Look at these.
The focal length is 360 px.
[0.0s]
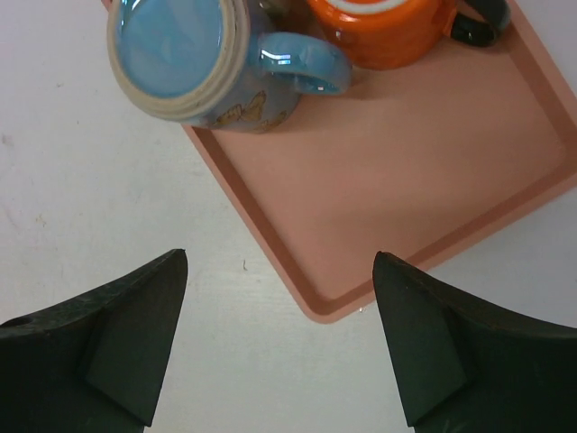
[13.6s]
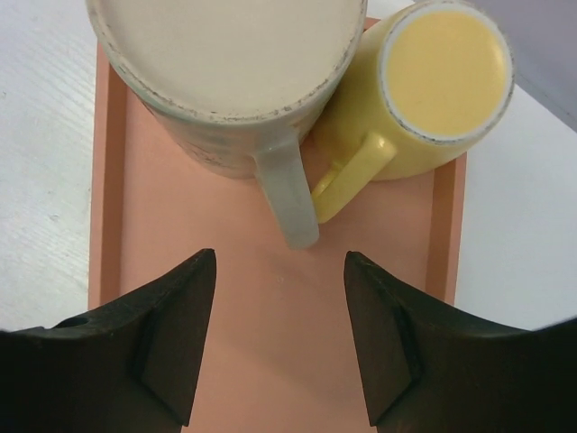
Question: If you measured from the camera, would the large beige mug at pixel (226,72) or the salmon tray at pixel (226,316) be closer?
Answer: The large beige mug

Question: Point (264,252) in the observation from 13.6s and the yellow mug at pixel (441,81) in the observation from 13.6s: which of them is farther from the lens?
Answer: Point (264,252) in the observation from 13.6s

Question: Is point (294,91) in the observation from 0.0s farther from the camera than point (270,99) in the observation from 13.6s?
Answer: Yes

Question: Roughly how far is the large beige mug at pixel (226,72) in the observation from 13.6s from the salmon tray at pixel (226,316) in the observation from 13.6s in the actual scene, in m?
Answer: 0.186 metres

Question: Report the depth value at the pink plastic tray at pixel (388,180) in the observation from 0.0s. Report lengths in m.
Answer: 0.270 metres

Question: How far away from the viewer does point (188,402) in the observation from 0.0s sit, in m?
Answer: 0.380 metres

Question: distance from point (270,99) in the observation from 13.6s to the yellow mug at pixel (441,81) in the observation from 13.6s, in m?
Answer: 0.076 metres

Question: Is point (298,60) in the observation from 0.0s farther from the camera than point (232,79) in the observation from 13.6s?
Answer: Yes

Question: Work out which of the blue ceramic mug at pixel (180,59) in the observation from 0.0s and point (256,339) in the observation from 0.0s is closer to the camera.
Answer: The blue ceramic mug at pixel (180,59) in the observation from 0.0s

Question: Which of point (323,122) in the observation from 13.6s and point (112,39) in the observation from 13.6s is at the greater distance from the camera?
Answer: Point (323,122) in the observation from 13.6s

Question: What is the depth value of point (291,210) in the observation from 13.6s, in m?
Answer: 0.161 metres

